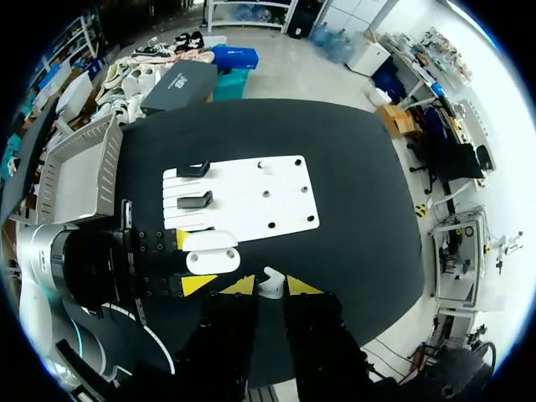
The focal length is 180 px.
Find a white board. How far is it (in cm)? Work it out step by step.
Position in the image: (243, 209)
Edge pixels: (233, 161), (244, 241)
Span in the image = sqrt((244 - 233)^2 + (241 - 161)^2) = 81 px
True span ≈ 15.7 cm
Depth = focal length * true span / span in the image = 180 * 15.7 / 81 = 34.9 cm
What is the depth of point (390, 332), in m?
1.162
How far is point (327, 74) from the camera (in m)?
1.619
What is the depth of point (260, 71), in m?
1.408
